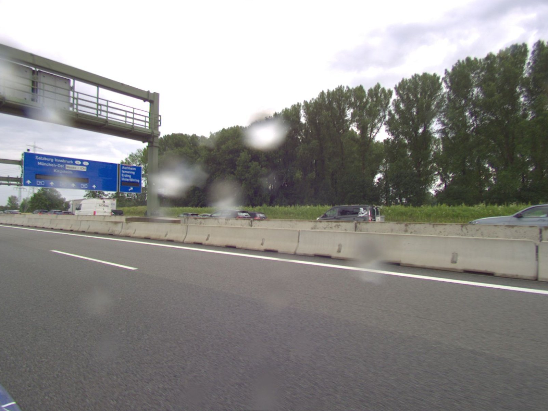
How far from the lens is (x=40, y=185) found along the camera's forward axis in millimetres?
56331

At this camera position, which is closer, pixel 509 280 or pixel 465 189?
pixel 509 280

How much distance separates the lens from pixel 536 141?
70.6 metres

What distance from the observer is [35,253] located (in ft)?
37.2

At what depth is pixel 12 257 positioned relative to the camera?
10.5 metres

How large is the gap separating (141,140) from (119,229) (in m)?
5.37

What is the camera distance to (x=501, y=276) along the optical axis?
7.69 m

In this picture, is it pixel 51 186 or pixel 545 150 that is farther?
pixel 545 150

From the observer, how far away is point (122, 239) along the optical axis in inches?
684

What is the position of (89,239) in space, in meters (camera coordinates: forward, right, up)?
(17.80, -9.93, -1.77)

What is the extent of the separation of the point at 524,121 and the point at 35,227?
80109 mm

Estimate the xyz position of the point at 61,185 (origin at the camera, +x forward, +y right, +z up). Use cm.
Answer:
(5907, -3816, 346)

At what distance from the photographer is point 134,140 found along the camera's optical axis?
19983 millimetres

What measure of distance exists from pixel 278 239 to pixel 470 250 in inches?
221

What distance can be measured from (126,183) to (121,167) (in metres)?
3.24

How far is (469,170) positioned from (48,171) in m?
86.4

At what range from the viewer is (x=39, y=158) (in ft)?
185

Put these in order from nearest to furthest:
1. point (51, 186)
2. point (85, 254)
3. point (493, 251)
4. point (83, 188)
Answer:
point (493, 251) < point (85, 254) < point (51, 186) < point (83, 188)

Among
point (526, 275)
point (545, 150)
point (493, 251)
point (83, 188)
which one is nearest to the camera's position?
point (526, 275)

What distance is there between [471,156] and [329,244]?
80.1m

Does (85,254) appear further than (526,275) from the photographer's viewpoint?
Yes

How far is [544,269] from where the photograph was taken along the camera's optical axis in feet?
24.0

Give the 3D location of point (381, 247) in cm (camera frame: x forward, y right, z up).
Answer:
(948, 289, -110)
